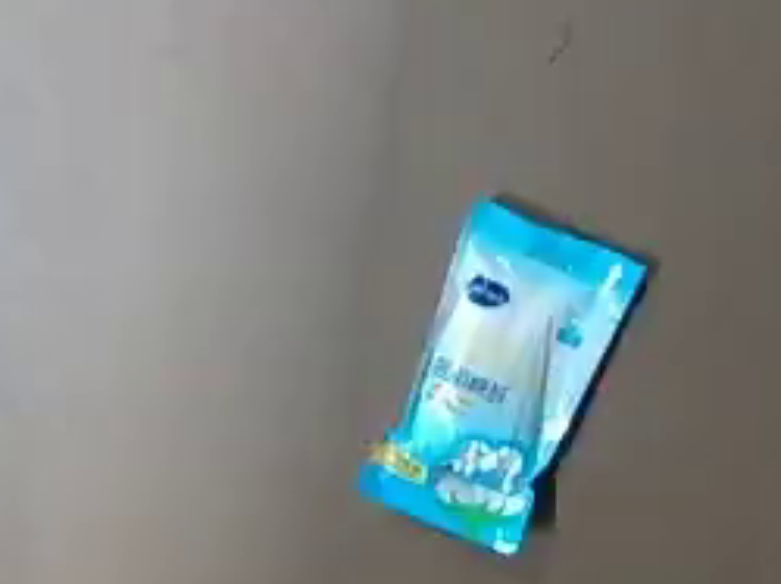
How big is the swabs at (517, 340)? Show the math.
Real size ~ 17.7 cm
Endpoints: (438, 527), (567, 225)
Size in the image = sqrt((567 - 438)**2 + (527 - 225)**2) = 328 px
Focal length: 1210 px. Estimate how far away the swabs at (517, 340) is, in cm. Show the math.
Distance = focal length * real size / size in the image = 1210 * 17.7 / 328 = 65.3 cm
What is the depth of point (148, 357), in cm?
66.9
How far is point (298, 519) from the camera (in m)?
0.683
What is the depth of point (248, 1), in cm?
61.5
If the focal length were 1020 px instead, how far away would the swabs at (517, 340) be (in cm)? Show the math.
Distance = focal length * real size / size in the image = 1020 * 17.7 / 328 = 55.0 cm
